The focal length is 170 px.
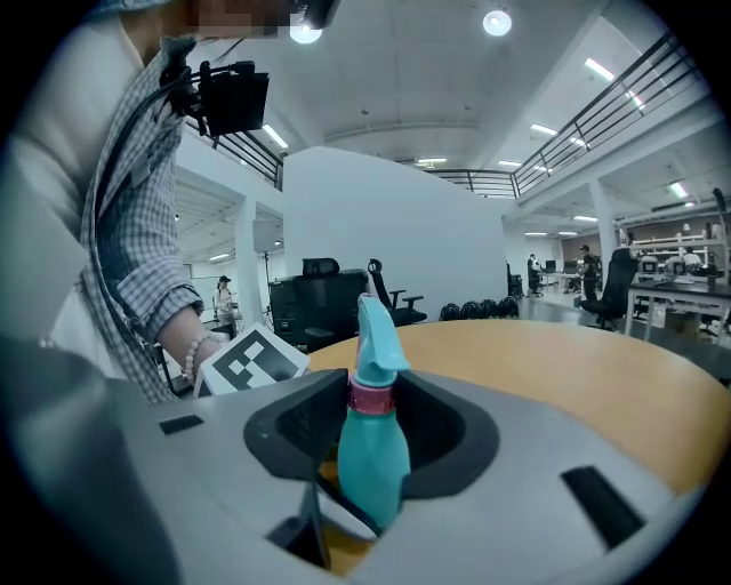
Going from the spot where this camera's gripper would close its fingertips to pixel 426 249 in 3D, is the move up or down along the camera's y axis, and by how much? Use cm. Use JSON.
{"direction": "up", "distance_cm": 64.1}

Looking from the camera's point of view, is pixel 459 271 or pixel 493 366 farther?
pixel 459 271

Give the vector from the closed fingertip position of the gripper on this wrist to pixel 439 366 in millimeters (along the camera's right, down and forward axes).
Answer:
(166, 130, 256)

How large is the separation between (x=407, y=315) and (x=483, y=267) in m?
1.677

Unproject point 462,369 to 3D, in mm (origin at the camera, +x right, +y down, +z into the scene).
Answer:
(202, 182, 332)

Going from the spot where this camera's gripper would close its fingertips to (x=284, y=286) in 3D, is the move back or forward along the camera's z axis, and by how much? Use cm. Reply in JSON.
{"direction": "forward", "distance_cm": 211.1}

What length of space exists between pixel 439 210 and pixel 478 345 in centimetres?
266.1

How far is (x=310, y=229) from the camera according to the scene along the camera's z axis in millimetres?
2769

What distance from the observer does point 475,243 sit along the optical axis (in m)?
2.525

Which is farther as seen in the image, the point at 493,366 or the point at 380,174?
the point at 380,174

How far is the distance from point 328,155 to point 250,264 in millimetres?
2344

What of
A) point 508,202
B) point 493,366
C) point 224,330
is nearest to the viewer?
point 493,366

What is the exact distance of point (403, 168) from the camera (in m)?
2.555

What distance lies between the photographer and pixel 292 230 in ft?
9.261

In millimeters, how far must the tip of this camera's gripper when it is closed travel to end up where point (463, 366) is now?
345

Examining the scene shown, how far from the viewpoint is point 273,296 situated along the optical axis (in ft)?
7.378

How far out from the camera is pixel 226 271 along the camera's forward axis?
405.6cm

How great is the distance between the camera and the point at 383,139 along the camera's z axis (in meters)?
4.275

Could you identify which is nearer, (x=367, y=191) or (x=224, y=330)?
(x=224, y=330)

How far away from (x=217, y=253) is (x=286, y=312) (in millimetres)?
3871

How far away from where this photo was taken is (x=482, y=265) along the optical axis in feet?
8.312

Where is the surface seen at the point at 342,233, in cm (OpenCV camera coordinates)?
(-45.9, -86.9, 269.7)

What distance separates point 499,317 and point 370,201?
277.8cm

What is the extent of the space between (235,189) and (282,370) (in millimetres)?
2972

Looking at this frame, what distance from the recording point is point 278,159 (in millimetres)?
2906

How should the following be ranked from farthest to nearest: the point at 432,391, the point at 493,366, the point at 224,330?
1. the point at 224,330
2. the point at 493,366
3. the point at 432,391

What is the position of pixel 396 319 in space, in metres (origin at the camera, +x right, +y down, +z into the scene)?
(0.307, 0.373, 1.956)
